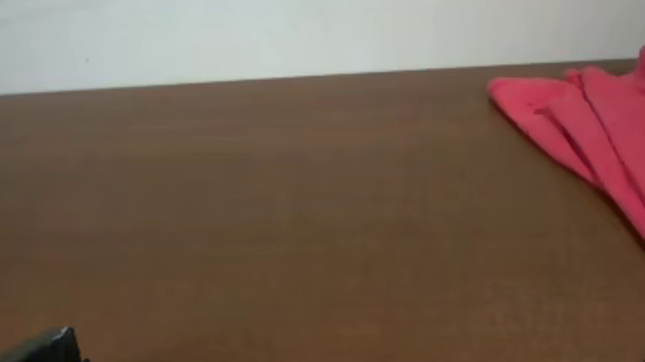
I'd like to know which is nearer the camera: the spot at pixel (4, 163) or the spot at pixel (503, 235).
Answer:
The spot at pixel (503, 235) is closer.
How far away from the viewer does the spot at pixel (106, 150) sit in centimetres?
Answer:
Around 54.7 centimetres.
The spot at pixel (333, 133) and the spot at pixel (106, 150): distance in centimetres?
Answer:
About 20.4 centimetres, straight-line.
Tell me the distance from the viewpoint to the spot at pixel (204, 283). [centimetres]
Answer:
Roughly 38.2 centimetres.
